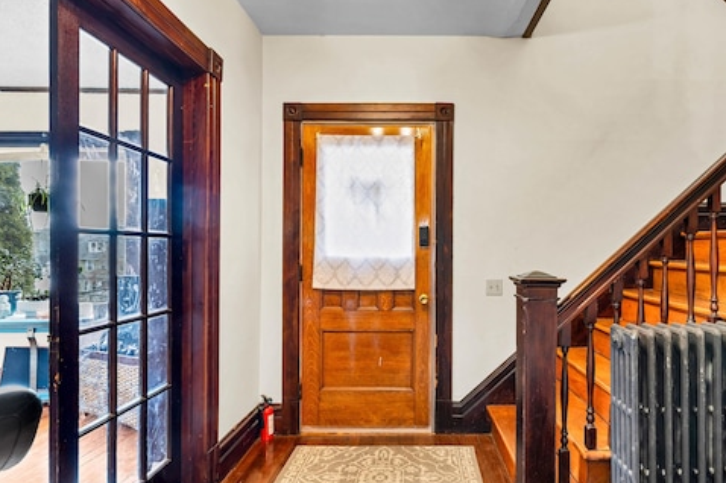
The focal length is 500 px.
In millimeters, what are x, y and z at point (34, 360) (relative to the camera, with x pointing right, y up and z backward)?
(-2447, -896, -3977)

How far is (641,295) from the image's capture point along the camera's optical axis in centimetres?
205

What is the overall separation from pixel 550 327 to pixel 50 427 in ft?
5.88

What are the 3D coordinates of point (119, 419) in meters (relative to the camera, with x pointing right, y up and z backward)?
(-0.95, -0.70, -2.06)

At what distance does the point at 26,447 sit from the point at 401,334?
205cm

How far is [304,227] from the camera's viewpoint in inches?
133

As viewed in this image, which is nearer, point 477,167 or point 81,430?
point 81,430

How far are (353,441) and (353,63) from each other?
8.11ft

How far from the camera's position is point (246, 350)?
312 centimetres

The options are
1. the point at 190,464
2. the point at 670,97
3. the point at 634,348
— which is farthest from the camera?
the point at 670,97

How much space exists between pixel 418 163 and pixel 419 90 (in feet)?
1.59

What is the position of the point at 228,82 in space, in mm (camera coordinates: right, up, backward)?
(-726, 870, -2805)

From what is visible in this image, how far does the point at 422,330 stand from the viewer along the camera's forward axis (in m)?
3.32

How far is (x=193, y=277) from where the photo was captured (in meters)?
2.49

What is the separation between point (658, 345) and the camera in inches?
68.1

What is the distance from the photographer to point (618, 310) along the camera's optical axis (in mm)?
2010

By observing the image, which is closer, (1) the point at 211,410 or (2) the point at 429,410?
(1) the point at 211,410

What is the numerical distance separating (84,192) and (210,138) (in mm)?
765

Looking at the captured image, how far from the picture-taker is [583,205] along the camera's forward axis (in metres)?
3.20

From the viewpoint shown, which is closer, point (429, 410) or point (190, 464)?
point (190, 464)

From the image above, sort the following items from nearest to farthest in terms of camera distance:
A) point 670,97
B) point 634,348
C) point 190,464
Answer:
1. point 634,348
2. point 190,464
3. point 670,97

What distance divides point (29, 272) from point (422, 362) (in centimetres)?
333

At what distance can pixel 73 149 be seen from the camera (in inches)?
69.5
